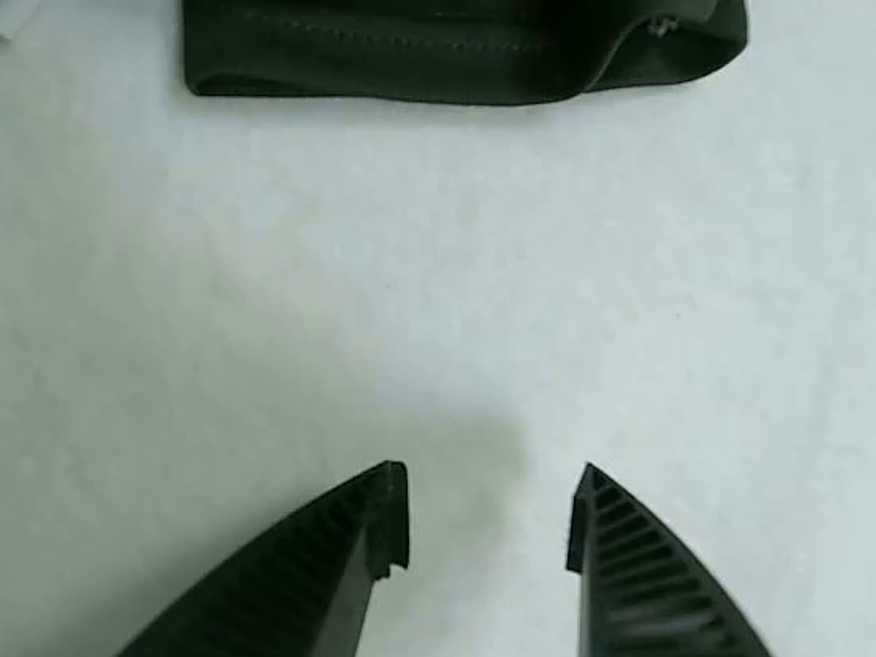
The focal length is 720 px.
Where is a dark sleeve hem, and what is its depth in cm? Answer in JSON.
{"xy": [465, 48], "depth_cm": 13.7}
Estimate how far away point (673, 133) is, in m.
0.15
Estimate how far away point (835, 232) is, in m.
0.15
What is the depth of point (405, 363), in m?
0.14
